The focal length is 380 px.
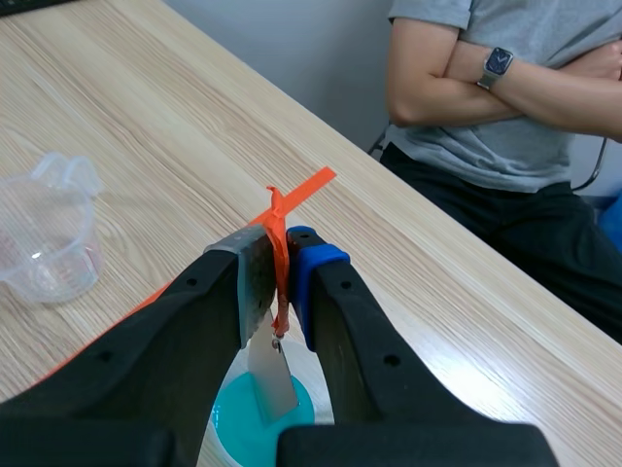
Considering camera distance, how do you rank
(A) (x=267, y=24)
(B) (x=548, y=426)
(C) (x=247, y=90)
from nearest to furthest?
(B) (x=548, y=426) < (C) (x=247, y=90) < (A) (x=267, y=24)

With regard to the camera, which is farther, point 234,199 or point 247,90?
point 247,90

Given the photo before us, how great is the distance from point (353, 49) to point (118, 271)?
0.76 m

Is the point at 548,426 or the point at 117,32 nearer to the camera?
the point at 548,426

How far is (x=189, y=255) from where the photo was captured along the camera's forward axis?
40.2 centimetres

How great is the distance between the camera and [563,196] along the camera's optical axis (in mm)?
763

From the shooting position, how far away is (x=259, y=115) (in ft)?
1.76

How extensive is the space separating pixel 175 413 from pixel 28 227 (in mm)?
358

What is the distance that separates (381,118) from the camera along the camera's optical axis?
3.538 ft

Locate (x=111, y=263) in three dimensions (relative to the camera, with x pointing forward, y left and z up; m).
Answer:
(0.382, 0.208, -0.032)

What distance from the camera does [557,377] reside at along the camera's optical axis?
0.41m

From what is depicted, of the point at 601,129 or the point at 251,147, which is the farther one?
the point at 601,129

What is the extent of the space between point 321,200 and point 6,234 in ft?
1.03

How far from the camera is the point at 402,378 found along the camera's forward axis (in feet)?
0.20

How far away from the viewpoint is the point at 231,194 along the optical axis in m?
0.45

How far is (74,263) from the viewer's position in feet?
1.01

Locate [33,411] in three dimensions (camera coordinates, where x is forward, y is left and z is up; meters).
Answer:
(0.053, 0.040, -0.025)

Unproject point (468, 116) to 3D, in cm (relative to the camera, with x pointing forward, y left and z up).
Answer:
(66.6, -26.7, 20.3)

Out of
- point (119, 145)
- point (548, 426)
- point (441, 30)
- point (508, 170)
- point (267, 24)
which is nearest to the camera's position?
point (548, 426)

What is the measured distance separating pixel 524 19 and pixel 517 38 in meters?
0.03

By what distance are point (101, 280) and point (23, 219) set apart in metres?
0.09

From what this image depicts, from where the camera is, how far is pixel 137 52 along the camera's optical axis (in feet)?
1.83

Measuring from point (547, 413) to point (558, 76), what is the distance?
50.6 centimetres
